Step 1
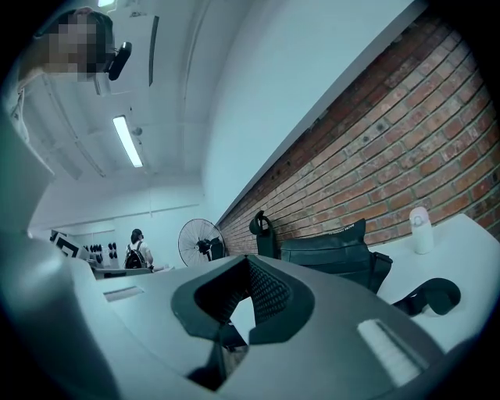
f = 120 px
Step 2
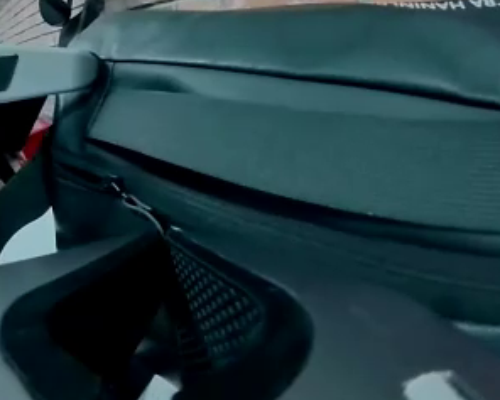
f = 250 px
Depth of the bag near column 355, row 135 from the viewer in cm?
9.7
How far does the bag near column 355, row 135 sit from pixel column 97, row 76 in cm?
13.7
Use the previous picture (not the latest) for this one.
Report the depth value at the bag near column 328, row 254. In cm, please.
26.0
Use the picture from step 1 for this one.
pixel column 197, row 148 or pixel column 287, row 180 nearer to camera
pixel column 287, row 180
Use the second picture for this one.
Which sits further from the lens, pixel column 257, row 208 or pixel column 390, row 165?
pixel column 257, row 208
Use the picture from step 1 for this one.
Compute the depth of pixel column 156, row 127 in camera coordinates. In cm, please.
157.9
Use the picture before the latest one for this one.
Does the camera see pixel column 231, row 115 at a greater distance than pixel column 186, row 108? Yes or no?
No.
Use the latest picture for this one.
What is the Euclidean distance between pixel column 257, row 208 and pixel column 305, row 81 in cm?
5.7
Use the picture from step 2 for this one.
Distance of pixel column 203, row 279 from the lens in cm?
9.4
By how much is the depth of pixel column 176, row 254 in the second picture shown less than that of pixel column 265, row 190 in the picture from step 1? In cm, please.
92.4
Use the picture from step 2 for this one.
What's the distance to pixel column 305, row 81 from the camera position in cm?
10.2
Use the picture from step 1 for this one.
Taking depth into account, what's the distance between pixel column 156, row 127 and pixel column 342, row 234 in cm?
266.3
